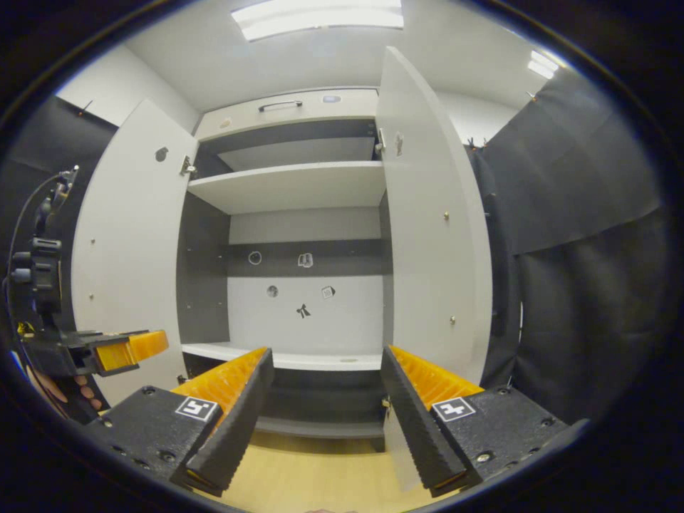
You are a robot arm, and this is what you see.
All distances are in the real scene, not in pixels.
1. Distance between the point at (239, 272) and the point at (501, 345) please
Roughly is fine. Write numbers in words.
One thousand one hundred five millimetres
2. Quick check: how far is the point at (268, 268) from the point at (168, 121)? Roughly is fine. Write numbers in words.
Five hundred fifty-seven millimetres
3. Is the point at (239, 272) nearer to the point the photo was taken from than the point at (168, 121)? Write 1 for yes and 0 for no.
0
